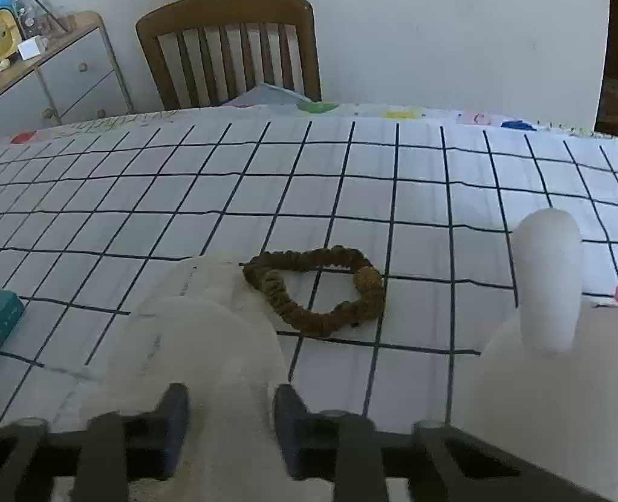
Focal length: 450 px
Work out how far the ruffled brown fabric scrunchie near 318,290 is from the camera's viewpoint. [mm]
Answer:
The ruffled brown fabric scrunchie near 318,290 sits about 247 mm away.
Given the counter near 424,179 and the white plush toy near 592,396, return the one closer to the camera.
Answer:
The white plush toy.
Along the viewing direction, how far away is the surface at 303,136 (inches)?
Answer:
14.8 in from the camera.
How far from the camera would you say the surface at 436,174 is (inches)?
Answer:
Approximately 12.5 in.
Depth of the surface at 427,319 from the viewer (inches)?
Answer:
Maybe 9.0 in.
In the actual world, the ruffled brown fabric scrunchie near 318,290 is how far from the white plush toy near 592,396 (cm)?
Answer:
About 16.4 cm, straight-line.
